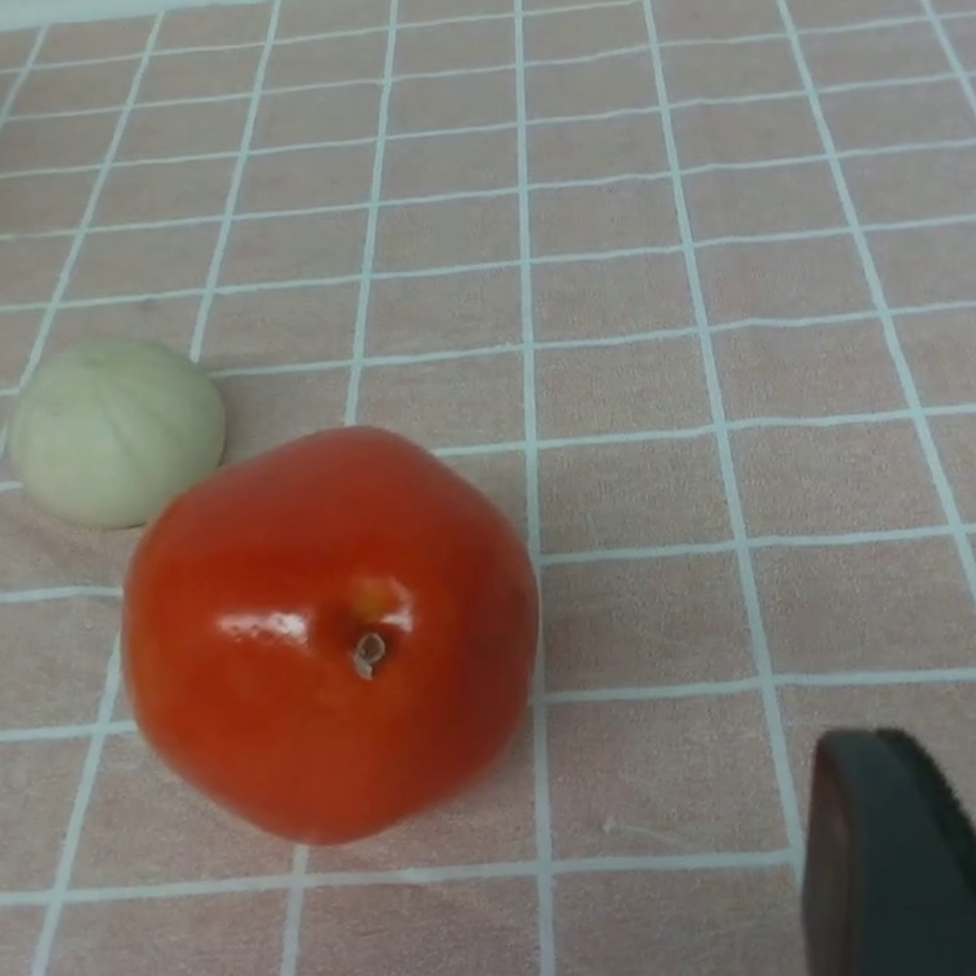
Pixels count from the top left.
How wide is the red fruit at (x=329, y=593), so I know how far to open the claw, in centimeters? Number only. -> 7.8
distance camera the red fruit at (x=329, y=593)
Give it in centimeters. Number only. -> 22.8
